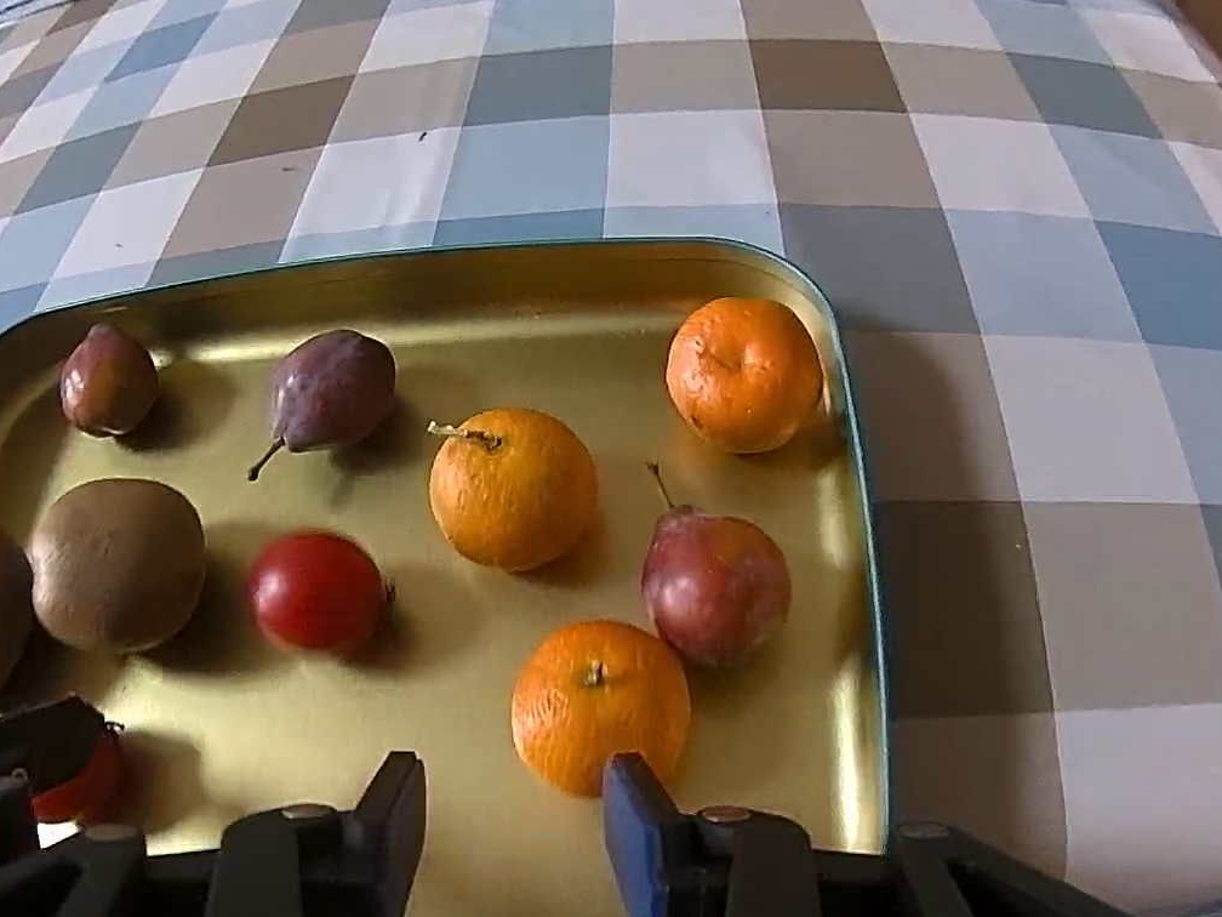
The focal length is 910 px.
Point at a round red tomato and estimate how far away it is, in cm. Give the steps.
Pixel: (313, 586)
Edge pixels: (249, 585), (385, 597)
Size in the image = √((385 - 249)² + (597 - 585)²) = 137 px
Real size ≈ 3.7 cm
Distance from the camera = focal length × real size / size in the image = 910 × 3.7 / 137 = 24.6 cm
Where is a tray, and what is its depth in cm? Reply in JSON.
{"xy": [233, 723], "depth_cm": 24.4}
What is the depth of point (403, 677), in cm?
24.2
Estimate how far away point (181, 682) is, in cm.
25.3
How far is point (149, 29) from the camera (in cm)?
50.4
